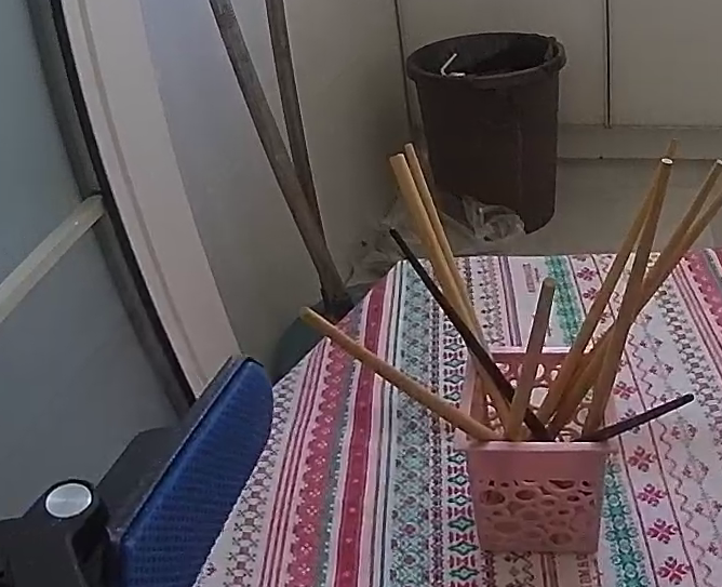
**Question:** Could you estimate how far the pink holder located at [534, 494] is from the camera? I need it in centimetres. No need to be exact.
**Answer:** It's roughly 33 centimetres from the lens.

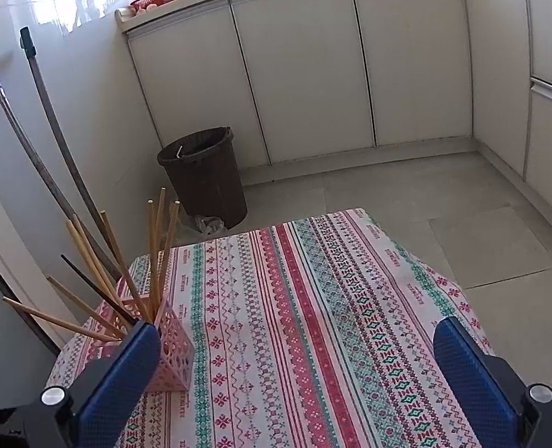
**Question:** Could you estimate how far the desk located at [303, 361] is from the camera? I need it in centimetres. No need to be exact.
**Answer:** It's roughly 37 centimetres from the lens.

